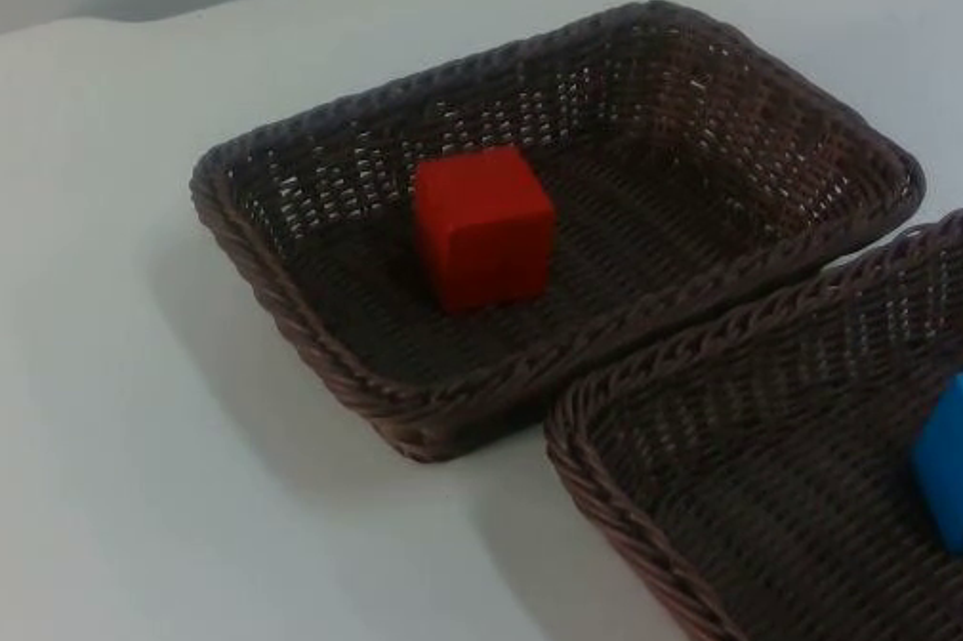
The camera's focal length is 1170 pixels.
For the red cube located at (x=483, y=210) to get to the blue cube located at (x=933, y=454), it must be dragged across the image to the right.
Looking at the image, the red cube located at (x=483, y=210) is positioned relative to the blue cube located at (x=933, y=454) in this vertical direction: up.
